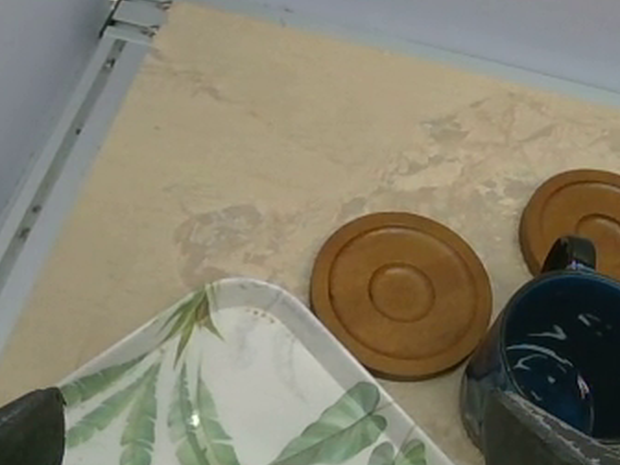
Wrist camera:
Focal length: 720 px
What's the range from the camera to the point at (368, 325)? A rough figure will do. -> About 16 in.
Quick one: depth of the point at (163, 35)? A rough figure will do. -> About 21 in.
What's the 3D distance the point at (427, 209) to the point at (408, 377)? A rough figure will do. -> About 5 in.
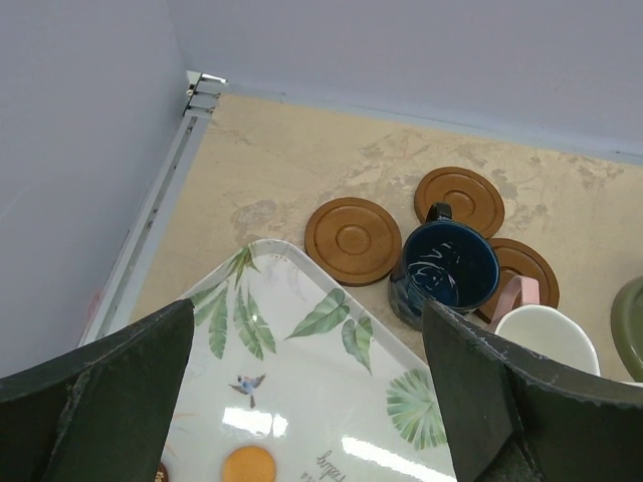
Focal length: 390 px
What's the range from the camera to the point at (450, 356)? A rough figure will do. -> About 5 in.
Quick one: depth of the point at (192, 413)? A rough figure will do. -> About 14 in.
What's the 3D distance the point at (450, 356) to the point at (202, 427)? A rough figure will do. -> About 12 in.
